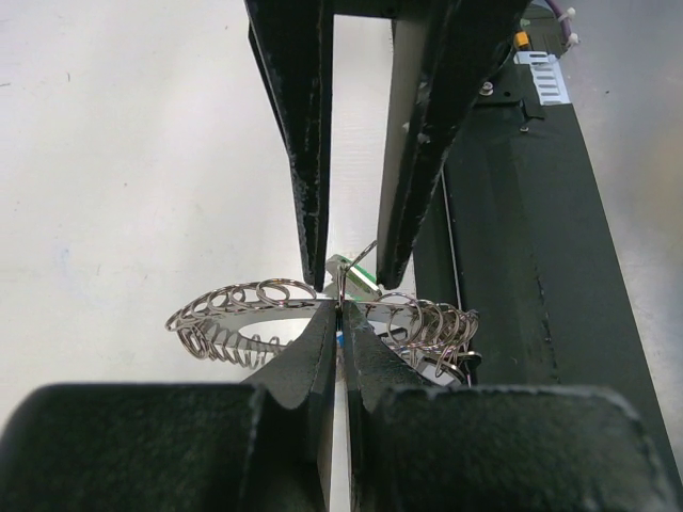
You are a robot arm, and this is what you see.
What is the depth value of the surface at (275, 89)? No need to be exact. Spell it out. Eight centimetres
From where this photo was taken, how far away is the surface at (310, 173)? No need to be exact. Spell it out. Ten centimetres
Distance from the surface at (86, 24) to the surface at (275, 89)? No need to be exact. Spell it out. Fifty-three centimetres
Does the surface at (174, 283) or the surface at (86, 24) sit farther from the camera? The surface at (86, 24)
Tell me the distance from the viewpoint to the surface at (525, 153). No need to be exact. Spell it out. Thirty-eight centimetres
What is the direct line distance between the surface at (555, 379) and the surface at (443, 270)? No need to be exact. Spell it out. Twelve centimetres
